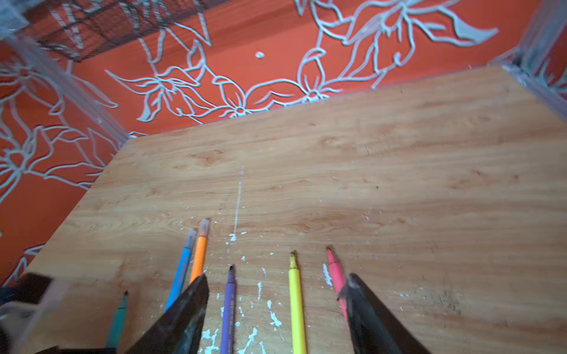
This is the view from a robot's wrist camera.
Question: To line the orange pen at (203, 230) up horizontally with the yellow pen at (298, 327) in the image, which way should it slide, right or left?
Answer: right

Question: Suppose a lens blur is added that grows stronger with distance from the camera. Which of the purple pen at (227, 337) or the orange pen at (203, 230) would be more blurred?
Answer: the orange pen

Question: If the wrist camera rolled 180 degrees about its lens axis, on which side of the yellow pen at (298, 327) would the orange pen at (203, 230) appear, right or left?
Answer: right

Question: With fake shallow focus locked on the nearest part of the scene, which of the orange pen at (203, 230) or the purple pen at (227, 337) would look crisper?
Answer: the purple pen

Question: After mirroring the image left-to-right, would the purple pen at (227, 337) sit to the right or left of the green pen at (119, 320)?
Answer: left

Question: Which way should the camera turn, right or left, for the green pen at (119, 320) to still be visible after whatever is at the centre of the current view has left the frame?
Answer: left

